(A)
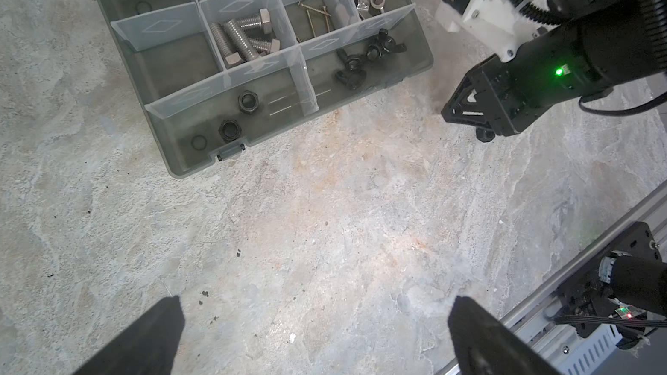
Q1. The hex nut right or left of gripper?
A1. left

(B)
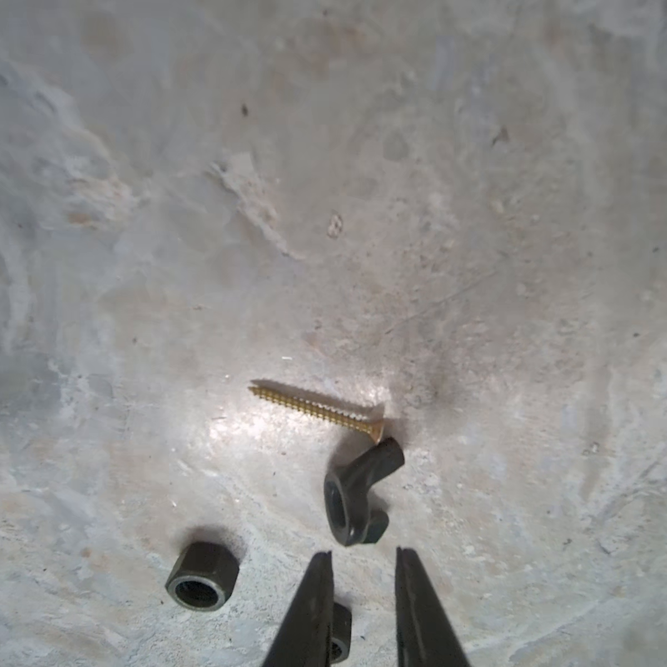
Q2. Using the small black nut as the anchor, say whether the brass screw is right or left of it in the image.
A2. right

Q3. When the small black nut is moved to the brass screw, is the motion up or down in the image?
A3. up

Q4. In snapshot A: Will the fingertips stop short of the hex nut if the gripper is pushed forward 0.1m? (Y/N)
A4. Y

